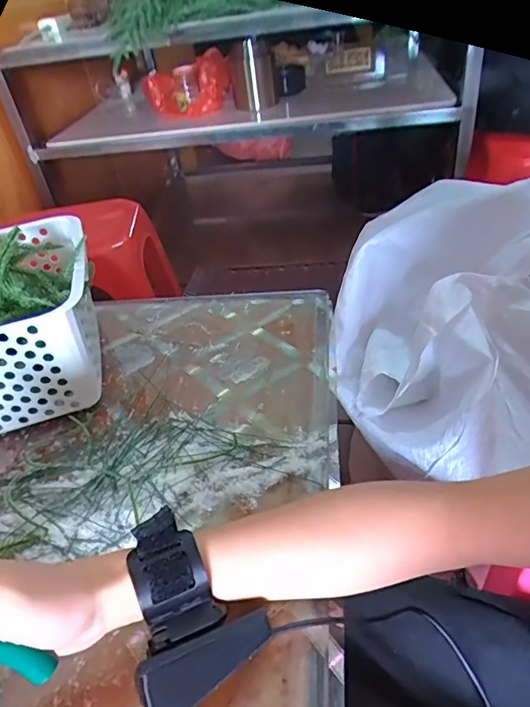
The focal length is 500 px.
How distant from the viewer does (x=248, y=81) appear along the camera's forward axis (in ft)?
3.994

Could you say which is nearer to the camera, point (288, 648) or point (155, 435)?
point (288, 648)

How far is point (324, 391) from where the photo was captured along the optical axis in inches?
18.17

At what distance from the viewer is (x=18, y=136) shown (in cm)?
119.0

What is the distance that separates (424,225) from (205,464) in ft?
1.505

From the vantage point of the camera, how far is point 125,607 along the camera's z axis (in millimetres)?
241

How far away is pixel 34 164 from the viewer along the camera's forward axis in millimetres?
1237

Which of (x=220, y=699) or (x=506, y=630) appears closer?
(x=220, y=699)

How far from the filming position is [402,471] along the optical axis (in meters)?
0.571

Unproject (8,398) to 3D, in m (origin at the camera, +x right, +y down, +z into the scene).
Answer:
(-0.216, 0.038, 0.418)

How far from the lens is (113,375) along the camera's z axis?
508mm

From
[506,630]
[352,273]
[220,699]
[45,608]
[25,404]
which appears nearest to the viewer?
[45,608]

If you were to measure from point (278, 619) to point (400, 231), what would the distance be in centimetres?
52.1

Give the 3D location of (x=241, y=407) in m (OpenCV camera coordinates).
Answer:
(-0.021, 0.048, 0.444)

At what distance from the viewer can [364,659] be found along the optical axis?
36.3cm

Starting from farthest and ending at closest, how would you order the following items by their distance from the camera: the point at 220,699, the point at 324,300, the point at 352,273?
1. the point at 352,273
2. the point at 324,300
3. the point at 220,699

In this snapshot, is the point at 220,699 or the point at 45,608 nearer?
the point at 45,608

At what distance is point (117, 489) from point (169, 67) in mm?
1193

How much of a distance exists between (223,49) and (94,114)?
0.609 metres

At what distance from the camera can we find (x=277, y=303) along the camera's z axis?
0.568 m

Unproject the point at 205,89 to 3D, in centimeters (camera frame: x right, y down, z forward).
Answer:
(-15.2, -66.9, 125.9)

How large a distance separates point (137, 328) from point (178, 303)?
2.35 inches

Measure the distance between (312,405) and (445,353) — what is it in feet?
0.607
